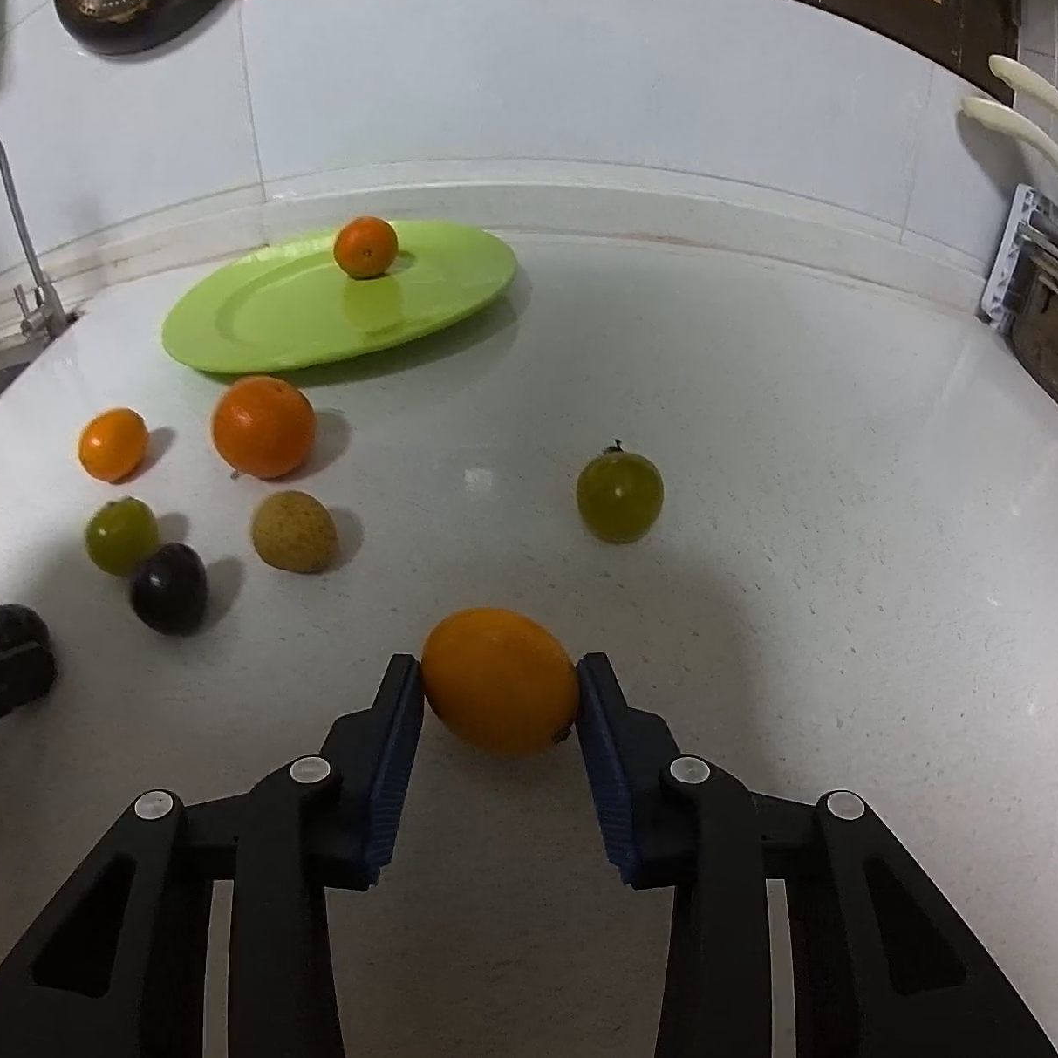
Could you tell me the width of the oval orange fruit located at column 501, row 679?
3.3 cm
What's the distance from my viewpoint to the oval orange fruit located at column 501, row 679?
10.5 cm
